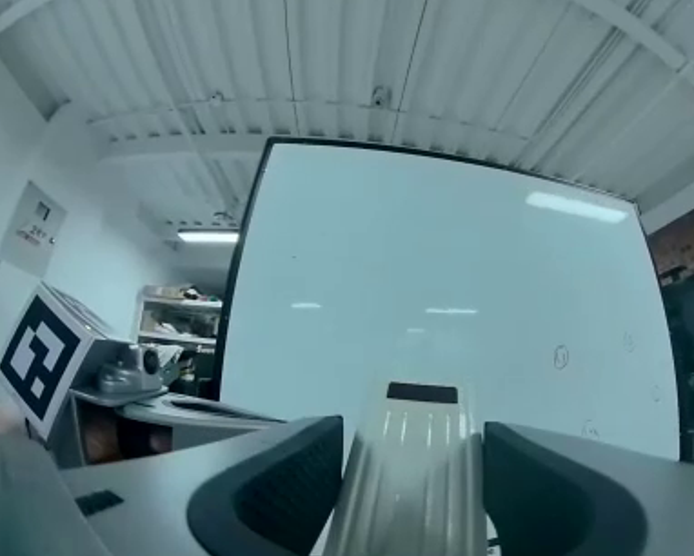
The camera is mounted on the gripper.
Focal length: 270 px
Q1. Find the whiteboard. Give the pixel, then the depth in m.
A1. (438, 307), 0.48 metres

